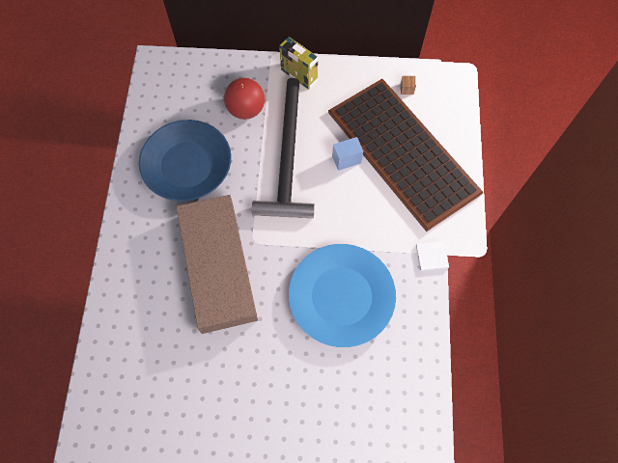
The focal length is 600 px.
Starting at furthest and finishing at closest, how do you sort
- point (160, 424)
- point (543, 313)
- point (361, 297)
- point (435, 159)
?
point (543, 313) → point (435, 159) → point (361, 297) → point (160, 424)

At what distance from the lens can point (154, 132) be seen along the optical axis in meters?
1.114

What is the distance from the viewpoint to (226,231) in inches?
40.17

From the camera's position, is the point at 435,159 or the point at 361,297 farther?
the point at 435,159

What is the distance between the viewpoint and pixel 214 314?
96.5 cm

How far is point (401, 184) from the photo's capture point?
1082 mm

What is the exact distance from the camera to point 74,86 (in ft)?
7.368

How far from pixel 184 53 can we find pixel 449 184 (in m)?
0.589

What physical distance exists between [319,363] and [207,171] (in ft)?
1.332

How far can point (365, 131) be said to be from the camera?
3.692 feet

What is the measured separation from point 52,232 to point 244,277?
1285 millimetres

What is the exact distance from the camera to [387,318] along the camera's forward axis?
0.989 m

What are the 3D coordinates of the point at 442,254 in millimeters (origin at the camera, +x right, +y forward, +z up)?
(233, 1041, -39)

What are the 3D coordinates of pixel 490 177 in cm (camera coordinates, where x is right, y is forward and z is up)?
(63.7, 210.8, 18.9)

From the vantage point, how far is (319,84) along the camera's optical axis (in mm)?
1183

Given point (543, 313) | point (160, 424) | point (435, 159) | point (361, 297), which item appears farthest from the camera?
point (543, 313)

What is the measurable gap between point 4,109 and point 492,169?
70.51 inches

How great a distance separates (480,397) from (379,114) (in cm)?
107.5

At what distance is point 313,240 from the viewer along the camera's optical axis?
105.9 centimetres

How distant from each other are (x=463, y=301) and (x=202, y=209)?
1.166 m

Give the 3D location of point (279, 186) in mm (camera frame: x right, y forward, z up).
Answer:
(-53, 1075, 81)

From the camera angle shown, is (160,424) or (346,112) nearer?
(160,424)

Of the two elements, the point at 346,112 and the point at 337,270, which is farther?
the point at 346,112
